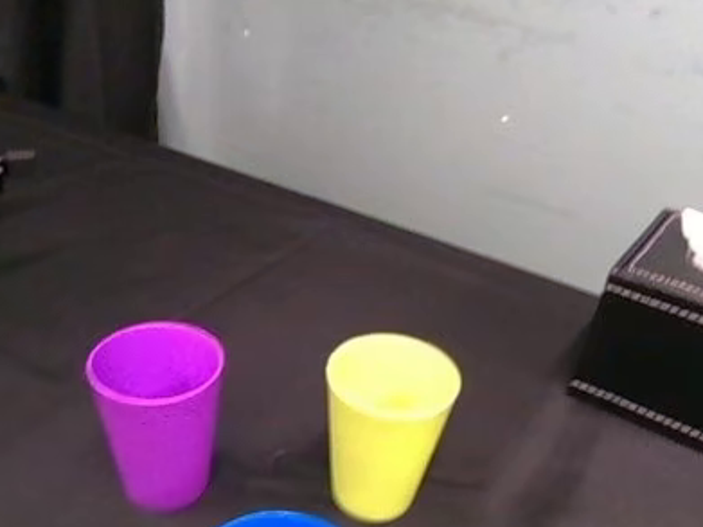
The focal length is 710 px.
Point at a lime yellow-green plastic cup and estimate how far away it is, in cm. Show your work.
Location: (394, 384)
Opposite edges: (393, 335), (393, 518)
Size in the image = 518 - 335 = 183 px
True size ~ 9.5 cm
Distance from the camera = focal length * true size / size in the image = 710 * 9.5 / 183 = 36.9 cm
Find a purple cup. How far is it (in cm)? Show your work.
Location: (155, 373)
Opposite edges: (155, 322), (155, 509)
Size in the image = 509 - 322 = 187 px
True size ~ 9.5 cm
Distance from the camera = focal length * true size / size in the image = 710 * 9.5 / 187 = 36.1 cm
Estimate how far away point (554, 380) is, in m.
0.48
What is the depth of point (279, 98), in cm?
100.4
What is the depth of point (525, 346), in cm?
51.6
